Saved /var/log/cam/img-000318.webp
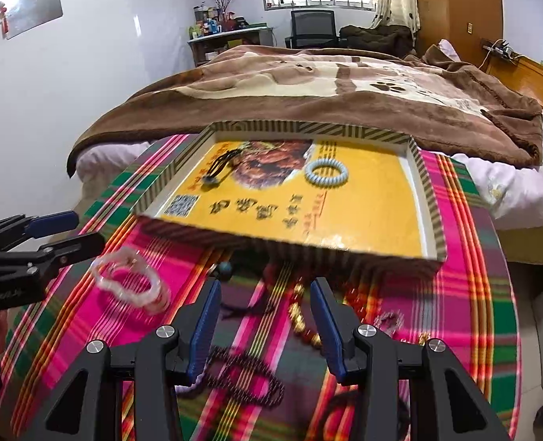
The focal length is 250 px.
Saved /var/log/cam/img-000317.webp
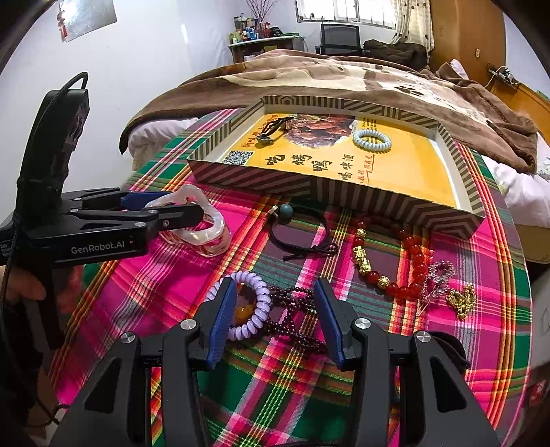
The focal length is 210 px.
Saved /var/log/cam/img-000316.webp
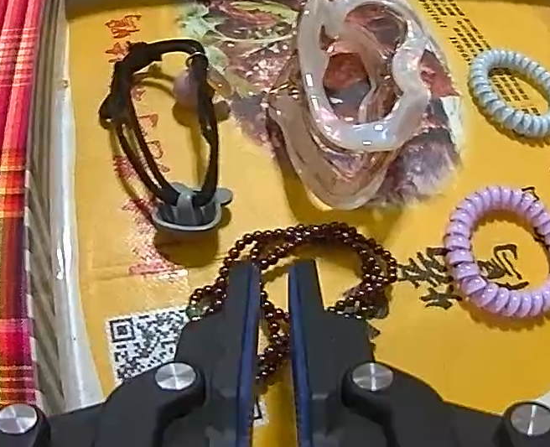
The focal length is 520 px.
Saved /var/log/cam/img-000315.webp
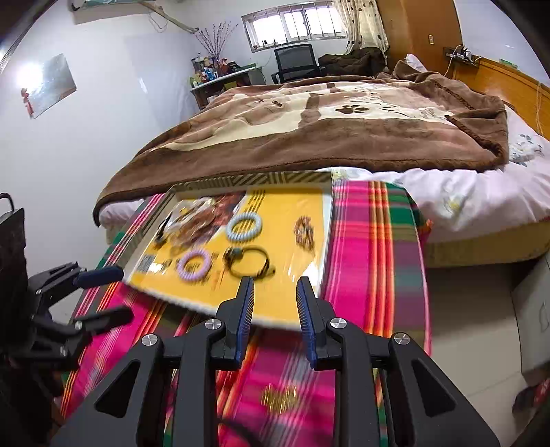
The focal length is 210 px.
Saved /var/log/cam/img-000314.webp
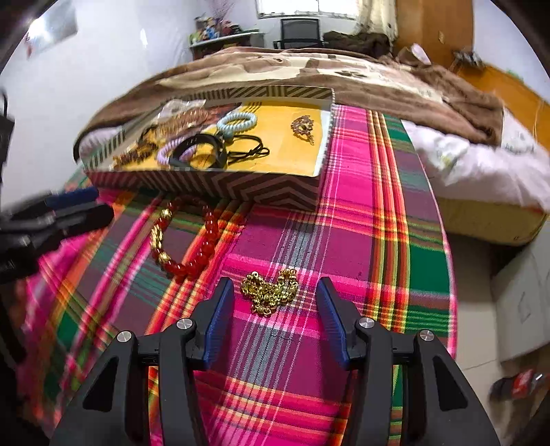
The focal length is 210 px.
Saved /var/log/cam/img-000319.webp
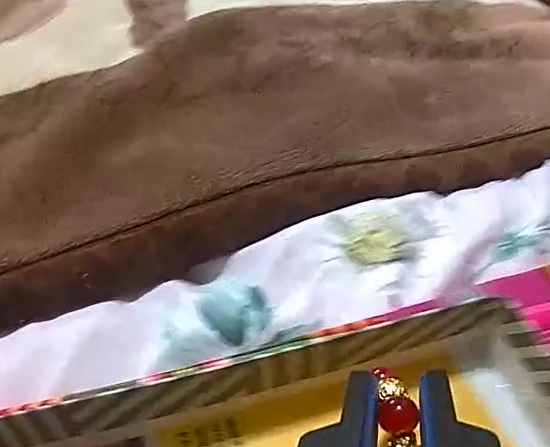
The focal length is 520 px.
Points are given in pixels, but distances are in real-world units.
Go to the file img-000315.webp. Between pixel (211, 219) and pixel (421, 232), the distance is 37.7 centimeters.
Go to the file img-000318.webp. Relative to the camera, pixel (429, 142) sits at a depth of 46.2 centimeters.
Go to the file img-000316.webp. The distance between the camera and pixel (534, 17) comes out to 26.6 centimeters.
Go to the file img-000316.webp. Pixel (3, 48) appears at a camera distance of 19.2 centimeters.
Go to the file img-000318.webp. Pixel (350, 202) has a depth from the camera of 26.7 centimeters.
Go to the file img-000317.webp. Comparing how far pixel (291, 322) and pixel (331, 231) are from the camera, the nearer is pixel (291, 322).
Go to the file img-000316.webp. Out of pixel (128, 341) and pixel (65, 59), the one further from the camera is pixel (65, 59).
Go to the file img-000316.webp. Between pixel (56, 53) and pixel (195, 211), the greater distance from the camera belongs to pixel (56, 53).
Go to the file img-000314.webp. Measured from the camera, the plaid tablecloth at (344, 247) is 14.2 centimeters away.
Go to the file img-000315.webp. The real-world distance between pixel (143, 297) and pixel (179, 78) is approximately 239.9 centimeters.
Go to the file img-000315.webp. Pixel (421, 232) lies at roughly 32.4 centimeters from the camera.
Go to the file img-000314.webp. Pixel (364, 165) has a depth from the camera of 19.5 centimeters.
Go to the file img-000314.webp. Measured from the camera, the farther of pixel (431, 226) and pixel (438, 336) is pixel (431, 226).
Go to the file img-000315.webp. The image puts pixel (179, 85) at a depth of 170.4 centimeters.
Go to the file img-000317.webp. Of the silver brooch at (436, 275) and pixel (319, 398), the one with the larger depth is the silver brooch at (436, 275).
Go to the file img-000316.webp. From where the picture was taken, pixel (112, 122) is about 17.9 centimeters away.
